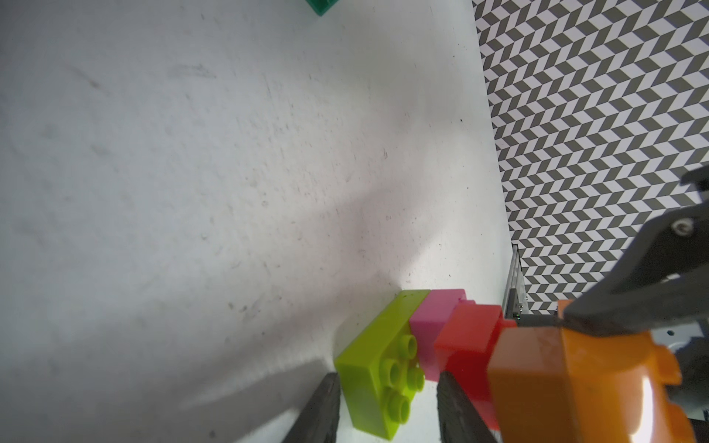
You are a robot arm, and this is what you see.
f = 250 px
Q: Work out whether the point at (454, 204) or the point at (428, 234) is the more distant one.
[1] the point at (428, 234)
[2] the point at (454, 204)
A: 2
Q: Next: the point at (226, 342) or the point at (555, 188), which is closer to the camera?
[1] the point at (555, 188)
[2] the point at (226, 342)
A: 2
Q: How far does the camera sit from the point at (550, 26)?
[1] 181.6 cm
[2] 77.2 cm
[3] 118.4 cm
[4] 50.3 cm
A: 4
Q: How much distance separates the camera from the point at (213, 221)?
[1] 9.7 cm
[2] 6.7 cm
A: 2
